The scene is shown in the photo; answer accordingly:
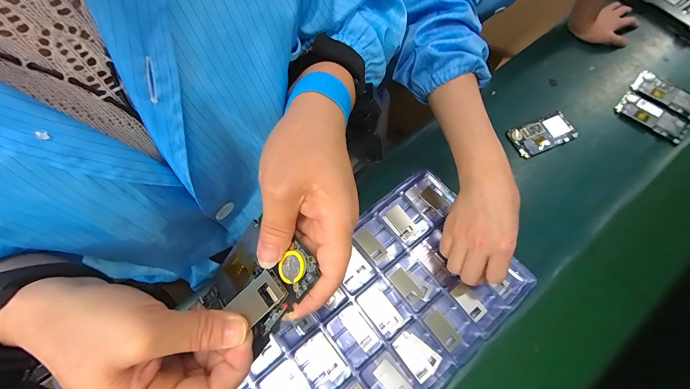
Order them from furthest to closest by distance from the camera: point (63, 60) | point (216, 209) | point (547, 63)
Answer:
point (547, 63)
point (216, 209)
point (63, 60)

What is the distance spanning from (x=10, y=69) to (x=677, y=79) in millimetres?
1021

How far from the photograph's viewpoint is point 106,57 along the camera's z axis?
155mm

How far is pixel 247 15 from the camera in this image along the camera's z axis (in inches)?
6.82

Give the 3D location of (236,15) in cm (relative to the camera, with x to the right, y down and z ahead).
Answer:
(-6.0, -9.9, 17.1)

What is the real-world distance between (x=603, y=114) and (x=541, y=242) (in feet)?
1.052

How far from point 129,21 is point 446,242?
34.3 centimetres

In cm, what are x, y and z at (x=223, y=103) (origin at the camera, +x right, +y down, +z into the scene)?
(-7.3, -5.5, 18.6)

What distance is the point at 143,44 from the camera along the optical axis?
0.148m

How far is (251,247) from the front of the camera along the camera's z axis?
0.701 feet

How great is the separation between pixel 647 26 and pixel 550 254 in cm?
62.0

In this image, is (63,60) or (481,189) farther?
(481,189)

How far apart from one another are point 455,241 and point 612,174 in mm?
436

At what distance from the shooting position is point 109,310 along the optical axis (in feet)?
0.502

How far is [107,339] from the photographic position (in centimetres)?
14.6

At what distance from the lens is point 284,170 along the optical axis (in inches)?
6.84

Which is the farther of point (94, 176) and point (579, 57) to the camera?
point (579, 57)

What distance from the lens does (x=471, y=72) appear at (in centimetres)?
35.7

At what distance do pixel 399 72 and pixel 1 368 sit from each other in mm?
421

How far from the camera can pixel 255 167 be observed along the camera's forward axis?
10.29 inches

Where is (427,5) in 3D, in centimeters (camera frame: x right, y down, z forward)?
(9.5, -21.7, 35.5)

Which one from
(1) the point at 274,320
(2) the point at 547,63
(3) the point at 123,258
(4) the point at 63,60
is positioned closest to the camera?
(4) the point at 63,60
